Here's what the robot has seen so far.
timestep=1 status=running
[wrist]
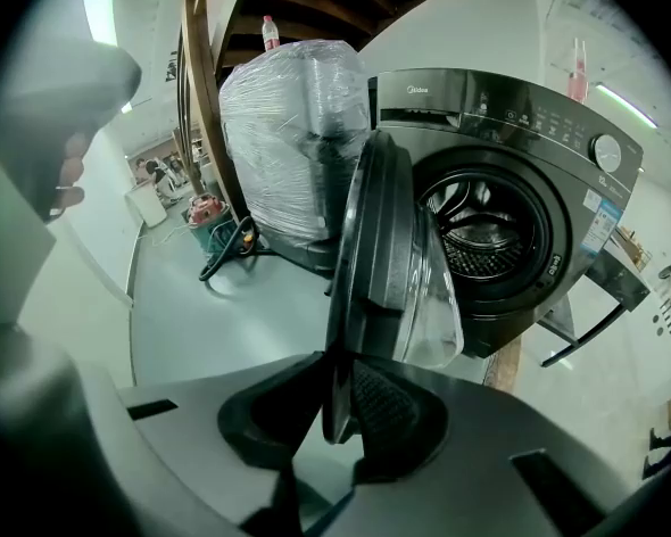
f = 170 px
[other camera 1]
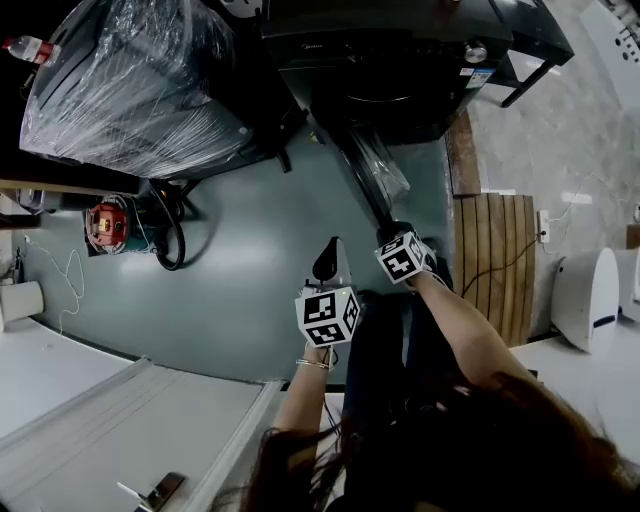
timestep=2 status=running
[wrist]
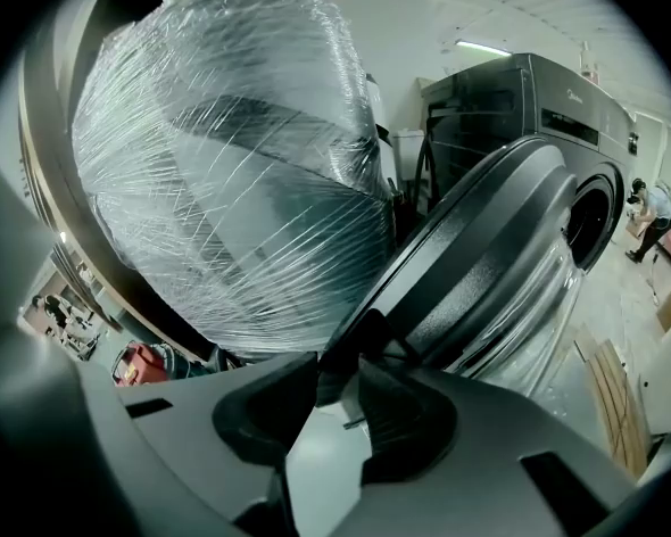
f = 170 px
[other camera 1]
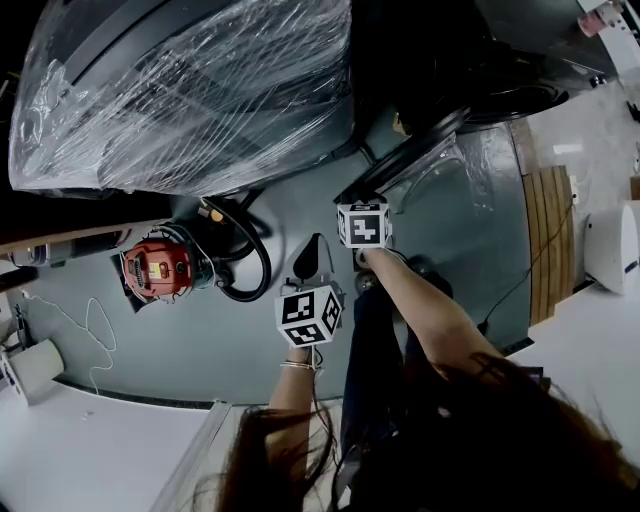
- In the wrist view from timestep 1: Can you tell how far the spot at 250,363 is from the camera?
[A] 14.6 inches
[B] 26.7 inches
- B
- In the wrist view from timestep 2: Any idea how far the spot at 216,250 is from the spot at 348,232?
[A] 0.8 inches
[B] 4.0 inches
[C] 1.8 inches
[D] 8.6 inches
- D
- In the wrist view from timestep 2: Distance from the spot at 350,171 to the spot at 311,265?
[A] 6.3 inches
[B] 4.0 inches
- A
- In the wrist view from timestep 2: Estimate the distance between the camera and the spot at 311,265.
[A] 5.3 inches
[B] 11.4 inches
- B
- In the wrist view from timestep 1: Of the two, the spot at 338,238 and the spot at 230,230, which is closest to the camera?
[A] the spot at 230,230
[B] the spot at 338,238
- B
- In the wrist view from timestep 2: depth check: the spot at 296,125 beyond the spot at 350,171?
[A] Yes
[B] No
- B
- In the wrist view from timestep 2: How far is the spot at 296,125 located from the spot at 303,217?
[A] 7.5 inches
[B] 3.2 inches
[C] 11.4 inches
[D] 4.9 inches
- D
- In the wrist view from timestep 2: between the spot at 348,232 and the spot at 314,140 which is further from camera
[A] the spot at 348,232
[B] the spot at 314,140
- A
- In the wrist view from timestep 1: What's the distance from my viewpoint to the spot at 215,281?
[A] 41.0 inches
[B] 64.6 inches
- A
